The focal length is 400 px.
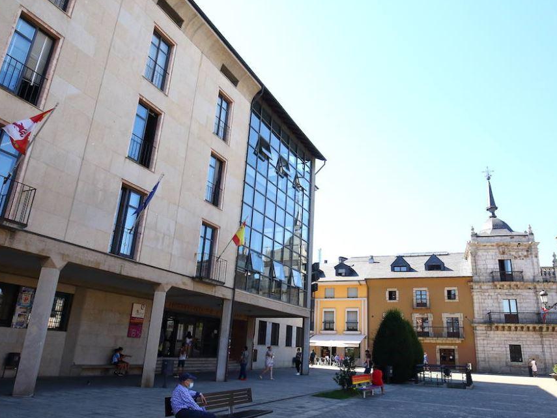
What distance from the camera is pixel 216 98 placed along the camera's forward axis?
21196 mm

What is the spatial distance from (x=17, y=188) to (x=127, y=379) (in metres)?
10.2

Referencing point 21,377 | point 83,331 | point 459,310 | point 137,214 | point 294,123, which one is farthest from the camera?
point 459,310

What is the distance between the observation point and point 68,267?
13764mm

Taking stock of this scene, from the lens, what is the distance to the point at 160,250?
1646 cm

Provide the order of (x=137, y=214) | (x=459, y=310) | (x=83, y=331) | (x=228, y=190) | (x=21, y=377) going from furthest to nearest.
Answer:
1. (x=459, y=310)
2. (x=228, y=190)
3. (x=83, y=331)
4. (x=137, y=214)
5. (x=21, y=377)

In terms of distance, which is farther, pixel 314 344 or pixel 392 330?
pixel 314 344

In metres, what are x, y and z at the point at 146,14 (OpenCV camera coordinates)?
(-5.59, -8.17, 17.09)

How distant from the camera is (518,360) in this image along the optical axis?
41.4 meters

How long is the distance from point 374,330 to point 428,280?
8918 millimetres

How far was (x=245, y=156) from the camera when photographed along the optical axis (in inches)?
926

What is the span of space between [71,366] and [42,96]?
1132 centimetres

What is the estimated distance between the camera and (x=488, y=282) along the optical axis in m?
45.0

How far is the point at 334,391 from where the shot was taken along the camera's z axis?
1735 centimetres

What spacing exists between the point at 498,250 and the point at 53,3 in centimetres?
4840

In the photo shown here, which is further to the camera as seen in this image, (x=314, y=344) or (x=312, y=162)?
(x=314, y=344)

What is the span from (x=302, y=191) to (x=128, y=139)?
16.8m

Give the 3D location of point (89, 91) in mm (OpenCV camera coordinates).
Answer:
(-6641, -4103, 14095)

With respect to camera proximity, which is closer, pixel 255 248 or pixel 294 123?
pixel 255 248

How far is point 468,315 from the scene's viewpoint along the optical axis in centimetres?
4449

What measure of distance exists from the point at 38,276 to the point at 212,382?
9.01m

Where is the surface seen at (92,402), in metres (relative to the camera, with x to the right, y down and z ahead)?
(-5.23, 5.42, 10.87)

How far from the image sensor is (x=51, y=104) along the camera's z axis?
12.8 metres
